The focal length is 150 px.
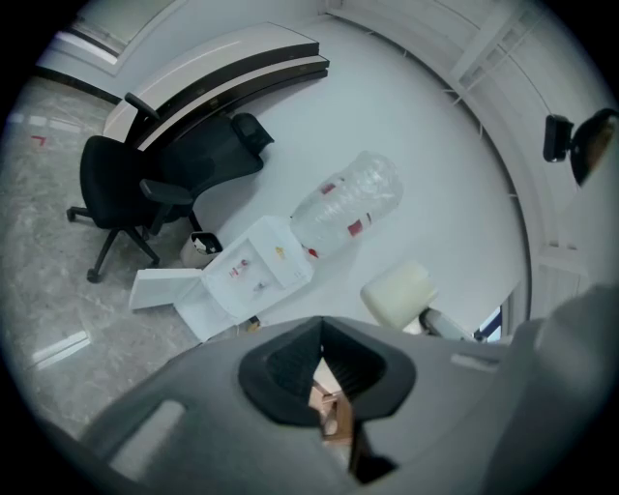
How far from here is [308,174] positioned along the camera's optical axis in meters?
0.905

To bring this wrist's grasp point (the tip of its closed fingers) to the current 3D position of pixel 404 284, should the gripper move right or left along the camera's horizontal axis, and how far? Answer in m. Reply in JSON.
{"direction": "right", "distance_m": 0.119}

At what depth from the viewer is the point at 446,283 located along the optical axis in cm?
87.5

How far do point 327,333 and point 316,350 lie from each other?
0.019m

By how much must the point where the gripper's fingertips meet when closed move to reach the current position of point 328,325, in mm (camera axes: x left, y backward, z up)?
(-1, 16, -2)

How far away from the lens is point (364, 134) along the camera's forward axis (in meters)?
0.830

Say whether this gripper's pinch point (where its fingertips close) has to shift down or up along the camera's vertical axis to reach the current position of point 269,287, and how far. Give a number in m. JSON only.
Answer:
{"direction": "down", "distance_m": 0.114}

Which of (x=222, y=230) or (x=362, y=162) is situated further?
(x=222, y=230)

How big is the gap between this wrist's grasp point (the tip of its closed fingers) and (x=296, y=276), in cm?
41.1

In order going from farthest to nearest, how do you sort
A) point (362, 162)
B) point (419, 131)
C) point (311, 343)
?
point (419, 131)
point (362, 162)
point (311, 343)

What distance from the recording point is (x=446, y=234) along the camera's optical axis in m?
0.843

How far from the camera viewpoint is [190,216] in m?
1.035

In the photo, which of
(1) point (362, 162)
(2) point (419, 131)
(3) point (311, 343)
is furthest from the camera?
(2) point (419, 131)

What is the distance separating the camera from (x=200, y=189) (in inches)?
24.69

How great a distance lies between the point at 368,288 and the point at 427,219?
0.979 m

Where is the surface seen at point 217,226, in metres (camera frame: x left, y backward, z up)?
(0.772, -1.019, 0.151)

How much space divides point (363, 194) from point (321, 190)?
0.156 meters

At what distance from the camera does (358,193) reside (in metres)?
0.501

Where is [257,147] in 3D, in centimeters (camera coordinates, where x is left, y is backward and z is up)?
(35.2, -76.4, 60.8)

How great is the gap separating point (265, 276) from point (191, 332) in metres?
0.656

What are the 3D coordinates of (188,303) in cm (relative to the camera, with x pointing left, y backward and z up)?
(73.2, -65.1, -33.2)

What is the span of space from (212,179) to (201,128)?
1.350 feet

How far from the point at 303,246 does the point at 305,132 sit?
84.3cm

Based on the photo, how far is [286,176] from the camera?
36.23 inches

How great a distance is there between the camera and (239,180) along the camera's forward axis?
3.143 ft

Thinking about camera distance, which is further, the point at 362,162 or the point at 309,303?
the point at 309,303

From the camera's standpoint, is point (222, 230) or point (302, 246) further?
point (222, 230)
